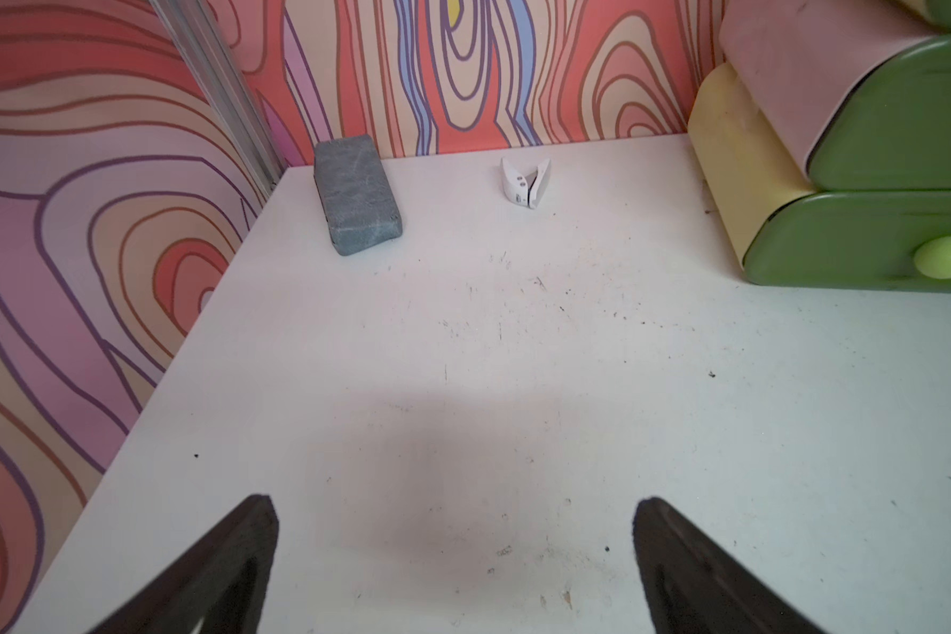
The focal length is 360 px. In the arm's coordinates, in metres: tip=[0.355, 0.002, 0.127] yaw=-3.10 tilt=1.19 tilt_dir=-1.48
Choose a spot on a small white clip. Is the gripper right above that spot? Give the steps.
Small white clip: at (525, 182)
Spot straight below the gripper: (487, 580)
Gap right in the image ≈ 0.051 m
Gap up in the image ≈ 0.295 m
Image right, in the arm's axes = (cos(yaw), sin(yaw)) = (cos(-3.10), sin(-3.10)) = (-0.999, -0.042)
Image up, in the arm's axes = (-sin(yaw), cos(yaw)) = (0.042, -0.999)
Move = gap right * image right + gap up * image up = 0.051 * (-0.999, -0.042) + 0.295 * (0.042, -0.999) = (-0.039, -0.297) m
Target = tip + move = (0.355, 0.002) + (-0.039, -0.297) = (0.316, -0.295) m
Distance to move = sqrt((-0.039)^2 + (-0.297)^2) = 0.300 m
Lined up (within 0.02 m)? 0.300 >= 0.02, so no
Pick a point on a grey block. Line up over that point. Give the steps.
Grey block: at (358, 194)
Spot straight below the gripper: (487, 580)
Gap right in the image ≈ -0.114 m
Gap up in the image ≈ 0.295 m
Image right, in the arm's axes = (cos(yaw), sin(yaw)) = (cos(-3.10), sin(-3.10)) = (-0.999, -0.042)
Image up, in the arm's axes = (-sin(yaw), cos(yaw)) = (0.042, -0.999)
Move = gap right * image right + gap up * image up = -0.114 * (-0.999, -0.042) + 0.295 * (0.042, -0.999) = (0.126, -0.290) m
Target = tip + move = (0.355, 0.002) + (0.126, -0.290) = (0.481, -0.288) m
Distance to move = sqrt(0.126^2 + (-0.290)^2) = 0.316 m
Lined up to begin with (within 0.02 m)? 0.316 >= 0.02, so no
